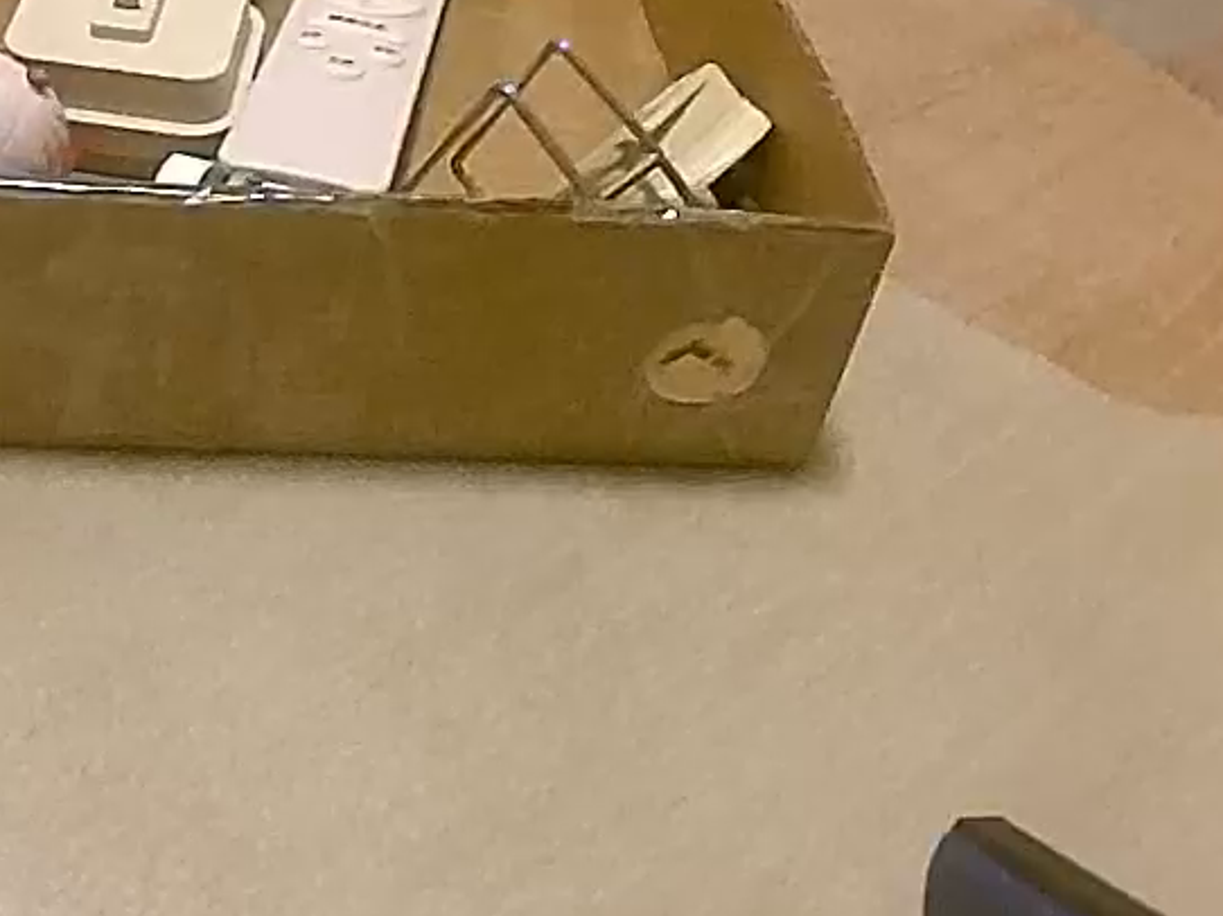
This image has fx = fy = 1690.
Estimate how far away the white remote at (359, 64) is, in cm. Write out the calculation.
Real size ≈ 4.1 cm
Edge pixels: (273, 39), (422, 83)
Size in pixels = √((422 − 273)² + (83 − 39)²) = 155 px
Depth = focal length × real size / size in pixels = 1690 × 4.1 / 155 = 44.7 cm
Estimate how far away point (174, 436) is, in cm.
33.9
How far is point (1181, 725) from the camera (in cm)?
31.9
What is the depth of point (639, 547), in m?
0.339
